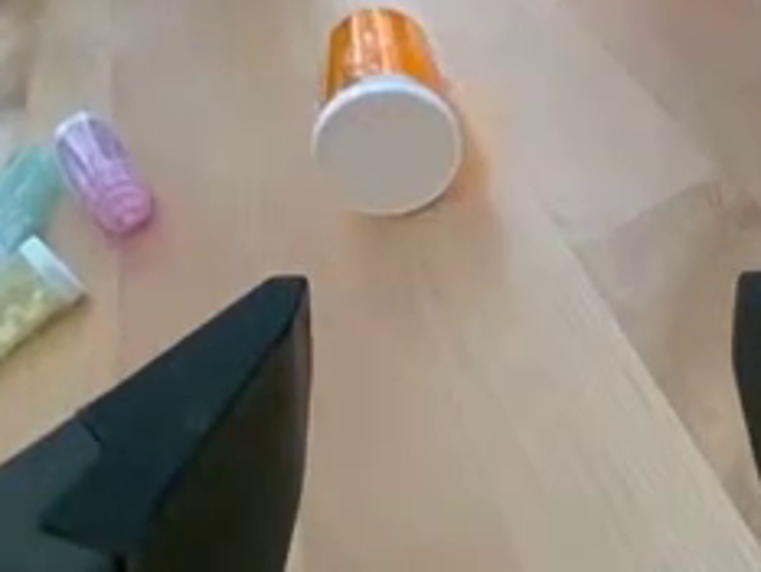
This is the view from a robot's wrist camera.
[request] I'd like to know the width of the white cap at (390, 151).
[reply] I'd estimate 4.3 cm.
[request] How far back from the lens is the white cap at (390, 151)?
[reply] I'd say 32.1 cm.
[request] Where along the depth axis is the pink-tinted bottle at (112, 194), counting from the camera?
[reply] The pink-tinted bottle at (112, 194) sits about 39.1 cm away.
